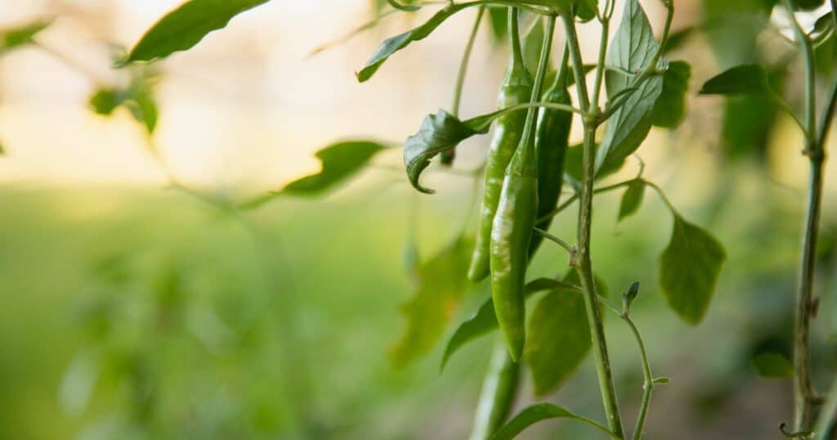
Depth to the broad green leaf @ (490, 316), please.
A: 19 inches
B: 33 inches
C: 98 inches
D: 57 inches
Answer:
A
Length of the green chili pepper @ (518, 223)?
A: 8 inches
B: 14 inches
C: 5 inches
D: 25 inches
Answer:
C
